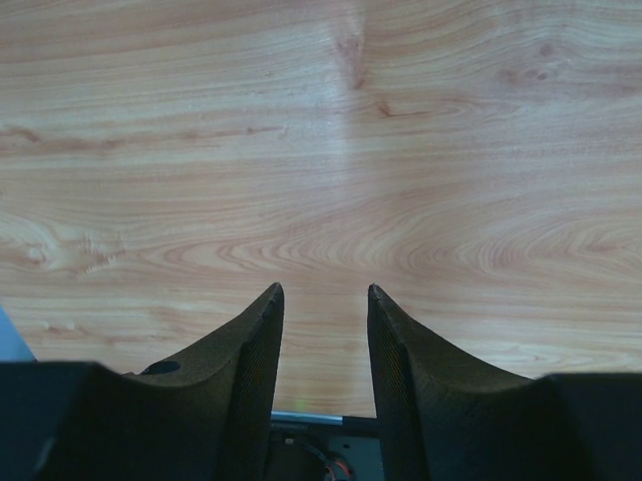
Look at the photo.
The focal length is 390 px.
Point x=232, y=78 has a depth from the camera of 20.9 cm.
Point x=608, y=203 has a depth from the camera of 21.0 cm.
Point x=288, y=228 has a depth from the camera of 25.1 cm.
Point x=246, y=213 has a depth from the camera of 25.1 cm.
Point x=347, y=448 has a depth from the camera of 35.4 cm.
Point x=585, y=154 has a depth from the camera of 19.9 cm.
